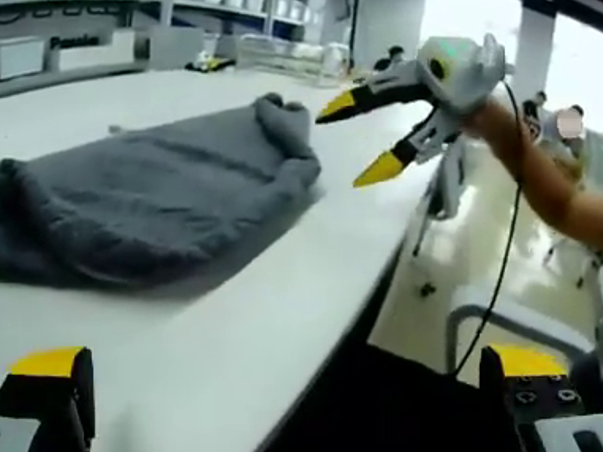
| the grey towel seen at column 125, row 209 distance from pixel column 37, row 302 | 12 cm |
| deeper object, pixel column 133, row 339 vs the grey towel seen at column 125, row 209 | the grey towel seen at column 125, row 209 |
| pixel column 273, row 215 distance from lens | 29 cm |
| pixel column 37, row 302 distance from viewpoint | 16 cm |
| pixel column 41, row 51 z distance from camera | 158 cm |
